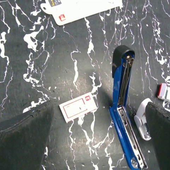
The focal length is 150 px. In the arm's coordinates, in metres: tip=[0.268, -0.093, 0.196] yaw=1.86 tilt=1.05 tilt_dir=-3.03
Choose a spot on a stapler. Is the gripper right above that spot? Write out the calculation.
Stapler: at (121, 85)
Spot straight below the gripper: (76, 107)
Gap right in the picture ≈ 0.067 m
Gap up in the picture ≈ 0.037 m
Picture right, in the arm's axes = (cos(yaw), sin(yaw)) = (cos(1.86), sin(1.86)) = (-0.285, 0.958)
Picture up, in the arm's axes = (-sin(yaw), cos(yaw)) = (-0.958, -0.285)
Move = gap right · picture right + gap up · picture up = 0.067 · (-0.285, 0.958) + 0.037 · (-0.958, -0.285) = (-0.055, 0.054) m
New position = tip + move = (0.268, -0.093) + (-0.055, 0.054) = (0.213, -0.039) m
Length of the move = √((-0.055)² + 0.054²) = 0.077 m
Lined up (within 0.02 m)? 0.077 ≥ 0.02, so no
